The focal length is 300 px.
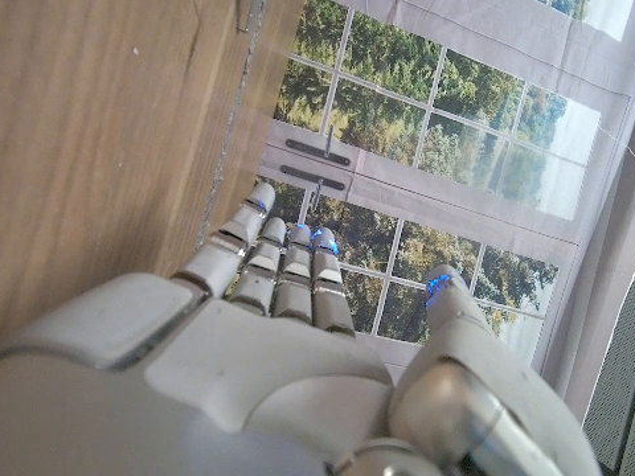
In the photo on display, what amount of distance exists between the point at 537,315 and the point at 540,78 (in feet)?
1.58

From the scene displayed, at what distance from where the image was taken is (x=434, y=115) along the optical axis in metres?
0.59

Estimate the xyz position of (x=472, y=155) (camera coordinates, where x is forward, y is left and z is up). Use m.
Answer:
(0.602, -0.328, 0.160)

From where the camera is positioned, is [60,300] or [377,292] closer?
[60,300]

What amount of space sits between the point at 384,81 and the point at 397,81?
0.03 meters

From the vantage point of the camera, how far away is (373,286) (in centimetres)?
59.4

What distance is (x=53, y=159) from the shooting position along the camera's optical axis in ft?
0.35

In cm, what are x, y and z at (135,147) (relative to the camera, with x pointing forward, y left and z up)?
(15.1, 8.6, 4.0)

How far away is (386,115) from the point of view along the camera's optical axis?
1.914 ft

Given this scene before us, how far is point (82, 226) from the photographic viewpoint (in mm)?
129

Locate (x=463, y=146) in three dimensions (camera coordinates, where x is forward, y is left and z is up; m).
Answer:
(0.600, -0.307, 0.176)

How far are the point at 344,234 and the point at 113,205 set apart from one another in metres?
0.46

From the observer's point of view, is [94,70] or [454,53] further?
[454,53]

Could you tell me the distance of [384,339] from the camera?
0.60 m

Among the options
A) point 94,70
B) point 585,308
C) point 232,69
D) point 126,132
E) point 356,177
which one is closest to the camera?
point 94,70

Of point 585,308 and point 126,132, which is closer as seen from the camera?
point 126,132

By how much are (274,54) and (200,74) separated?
25.9cm

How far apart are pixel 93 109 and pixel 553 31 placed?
0.84 meters

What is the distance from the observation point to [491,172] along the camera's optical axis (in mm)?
608

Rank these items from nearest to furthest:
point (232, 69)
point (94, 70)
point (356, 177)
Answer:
1. point (94, 70)
2. point (232, 69)
3. point (356, 177)

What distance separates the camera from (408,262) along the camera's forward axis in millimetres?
601

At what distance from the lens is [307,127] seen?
22.39 inches

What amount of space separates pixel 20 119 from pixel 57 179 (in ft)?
0.08
